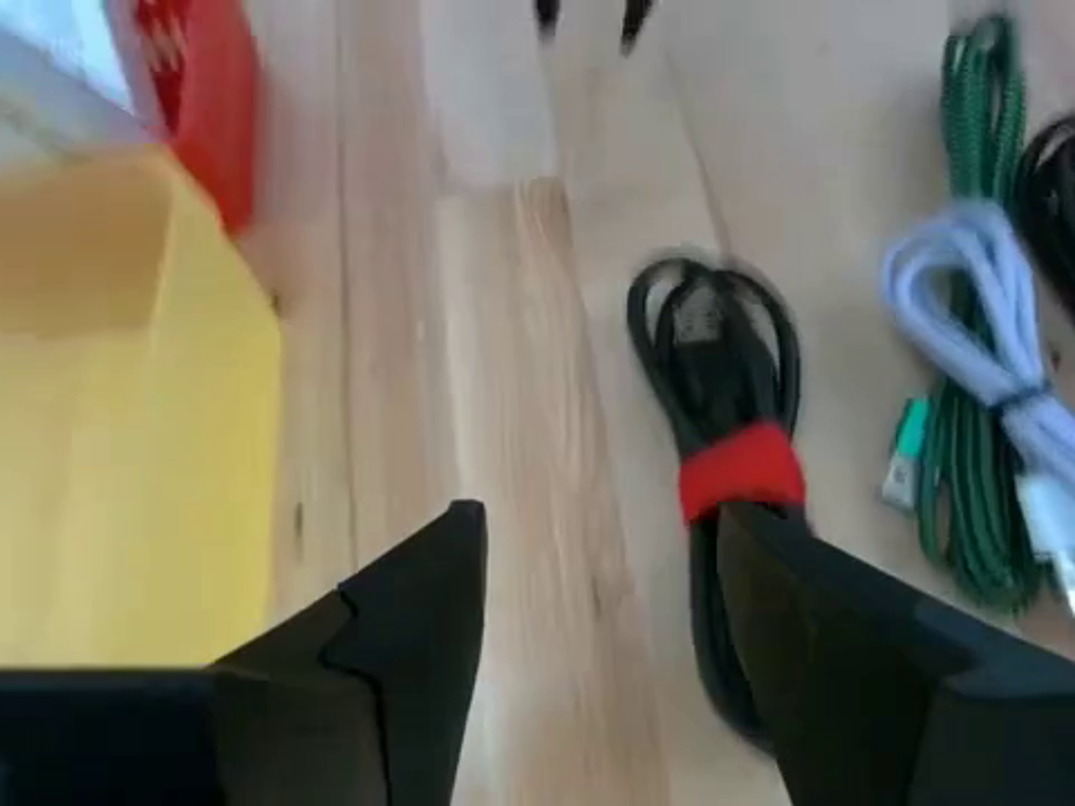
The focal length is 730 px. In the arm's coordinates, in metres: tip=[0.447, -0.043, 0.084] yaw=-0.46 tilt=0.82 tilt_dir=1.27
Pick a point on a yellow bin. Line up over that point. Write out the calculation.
Yellow bin: at (52, 332)
Spot straight below the gripper: (644, 633)
Gap right in the picture ≈ -0.202 m
Gap up in the picture ≈ 0.109 m
Picture right, in the arm's axes = (cos(yaw), sin(yaw)) = (cos(-0.46), sin(-0.46)) = (0.896, -0.444)
Picture up, in the arm's axes = (-sin(yaw), cos(yaw)) = (0.444, 0.896)
Move = gap right × picture right + gap up × picture up = -0.202 × (0.896, -0.444) + 0.109 × (0.444, 0.896) = (-0.133, 0.187) m
New position = tip + move = (0.447, -0.043) + (-0.133, 0.187) = (0.314, 0.144) m
Distance to move = √((-0.133)² + 0.187²) = 0.229 m
Already lined up (within 0.02 m)? 0.229 ≥ 0.02, so no
